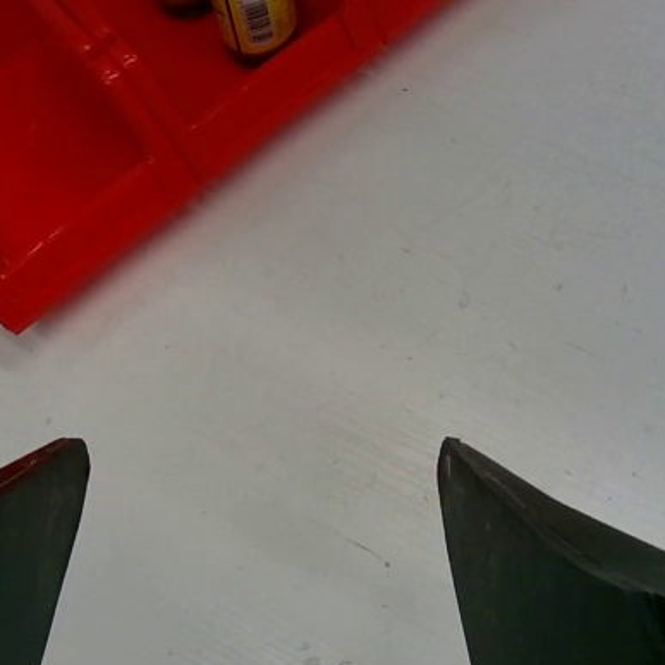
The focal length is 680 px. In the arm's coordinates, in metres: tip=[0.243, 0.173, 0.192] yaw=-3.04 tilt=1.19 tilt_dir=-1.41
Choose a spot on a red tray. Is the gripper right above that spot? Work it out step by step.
Red tray: at (31, 114)
Spot straight below the gripper: (328, 526)
Gap right in the image ≈ -0.172 m
Gap up in the image ≈ 0.238 m
Image right, in the arm's axes = (cos(yaw), sin(yaw)) = (cos(-3.04), sin(-3.04)) = (-0.995, -0.101)
Image up, in the arm's axes = (-sin(yaw), cos(yaw)) = (0.101, -0.995)
Move = gap right * image right + gap up * image up = -0.172 * (-0.995, -0.101) + 0.238 * (0.101, -0.995) = (0.195, -0.219) m
Goal = tip + move = (0.243, 0.173) + (0.195, -0.219) = (0.438, -0.046) m
Distance to move = sqrt(0.195^2 + (-0.219)^2) = 0.293 m
Lined up (within 0.02 m)? 0.293 >= 0.02, so no
